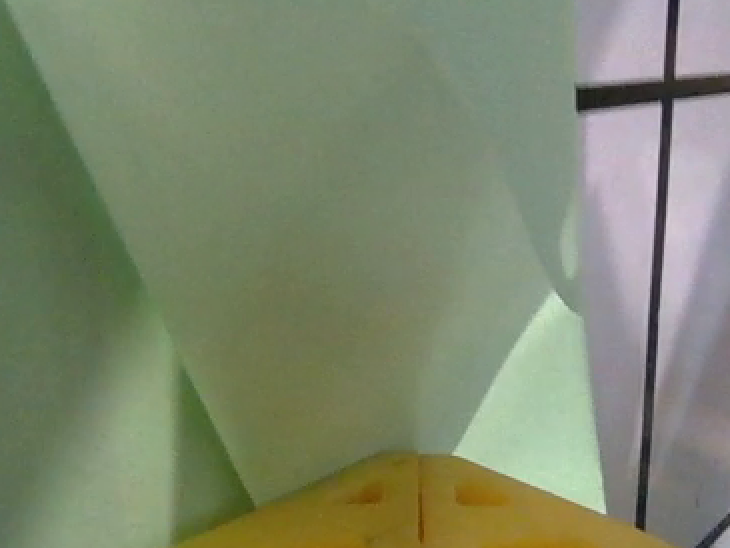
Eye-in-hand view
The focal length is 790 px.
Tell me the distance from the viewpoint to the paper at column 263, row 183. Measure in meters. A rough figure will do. 0.07 meters.
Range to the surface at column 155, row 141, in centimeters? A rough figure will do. 7 centimeters.
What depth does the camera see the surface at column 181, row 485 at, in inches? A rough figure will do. 3 inches.
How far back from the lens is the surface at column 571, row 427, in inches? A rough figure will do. 5 inches.
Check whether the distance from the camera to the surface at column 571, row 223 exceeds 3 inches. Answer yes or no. Yes.
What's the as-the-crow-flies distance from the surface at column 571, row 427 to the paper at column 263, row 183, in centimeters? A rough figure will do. 7 centimeters.
